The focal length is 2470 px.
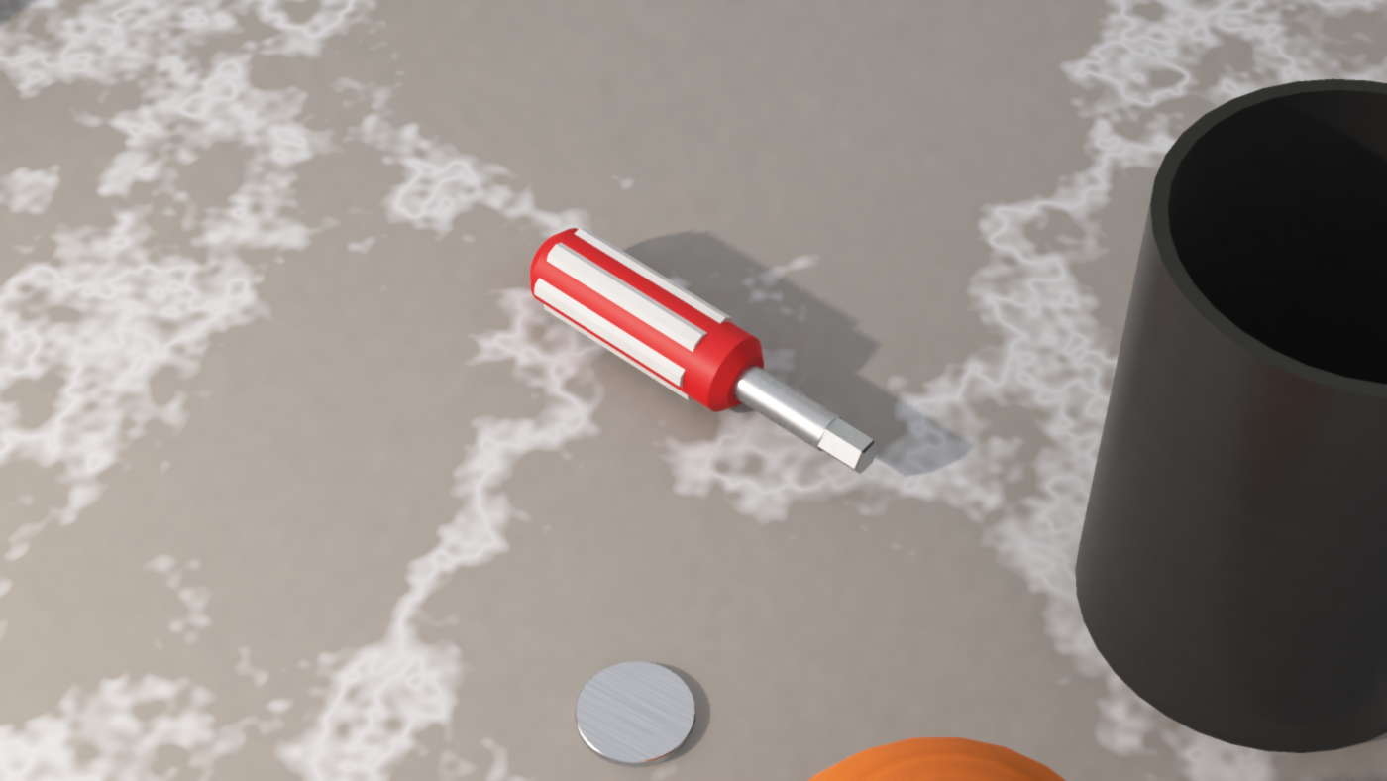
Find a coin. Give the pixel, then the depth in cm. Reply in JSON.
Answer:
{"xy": [635, 714], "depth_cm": 48.3}

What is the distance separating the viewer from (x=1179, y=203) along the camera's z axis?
45.1cm

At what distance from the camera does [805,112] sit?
1.969ft

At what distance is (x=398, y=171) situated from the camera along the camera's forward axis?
58.5cm

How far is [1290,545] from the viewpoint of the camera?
434 millimetres

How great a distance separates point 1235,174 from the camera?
0.46 meters

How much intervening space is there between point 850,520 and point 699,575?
1.37 inches

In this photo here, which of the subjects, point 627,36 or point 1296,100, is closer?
point 1296,100

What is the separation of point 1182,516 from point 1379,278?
0.241ft

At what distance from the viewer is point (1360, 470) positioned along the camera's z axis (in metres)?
0.42

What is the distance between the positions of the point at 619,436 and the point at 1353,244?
0.16m

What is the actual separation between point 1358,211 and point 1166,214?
0.06m

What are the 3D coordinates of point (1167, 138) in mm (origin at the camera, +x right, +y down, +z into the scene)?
(114, -61, 595)

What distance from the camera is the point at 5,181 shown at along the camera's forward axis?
58.2cm

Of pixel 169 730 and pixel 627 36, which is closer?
pixel 169 730

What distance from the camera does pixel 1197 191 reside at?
0.46 meters

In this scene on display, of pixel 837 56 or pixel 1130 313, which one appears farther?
pixel 837 56

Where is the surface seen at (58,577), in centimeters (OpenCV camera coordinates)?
(-13.0, 3.8, 50.6)
